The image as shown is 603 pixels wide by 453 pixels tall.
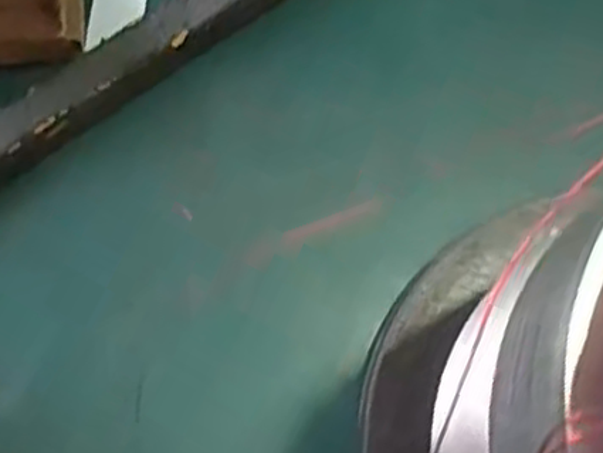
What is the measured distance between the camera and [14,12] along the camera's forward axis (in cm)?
31.1

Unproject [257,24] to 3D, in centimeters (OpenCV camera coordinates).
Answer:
(-1.8, -8.2, 34.9)

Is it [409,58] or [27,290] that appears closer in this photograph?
[27,290]

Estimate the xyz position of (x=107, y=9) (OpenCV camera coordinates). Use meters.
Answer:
(-0.081, -0.090, 0.353)

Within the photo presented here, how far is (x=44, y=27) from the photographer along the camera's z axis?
32.0 cm

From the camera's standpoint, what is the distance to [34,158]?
0.320 m

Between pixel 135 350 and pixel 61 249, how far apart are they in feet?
0.156

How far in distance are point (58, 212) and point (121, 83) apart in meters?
0.055

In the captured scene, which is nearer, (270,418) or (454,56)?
(270,418)

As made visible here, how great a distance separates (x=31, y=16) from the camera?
1.030ft

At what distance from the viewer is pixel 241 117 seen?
33.9 centimetres

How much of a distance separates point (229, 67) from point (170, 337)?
109 millimetres

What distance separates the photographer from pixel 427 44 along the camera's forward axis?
0.356 metres

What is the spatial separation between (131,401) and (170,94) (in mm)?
119

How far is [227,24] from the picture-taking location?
0.342 metres

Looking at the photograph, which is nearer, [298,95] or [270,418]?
[270,418]

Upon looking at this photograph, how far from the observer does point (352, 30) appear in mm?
355

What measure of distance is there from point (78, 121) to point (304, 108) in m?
0.088

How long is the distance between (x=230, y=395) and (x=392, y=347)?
60 mm

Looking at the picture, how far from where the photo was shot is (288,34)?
0.351m

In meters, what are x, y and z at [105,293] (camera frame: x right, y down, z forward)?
(-0.073, 0.025, 0.317)
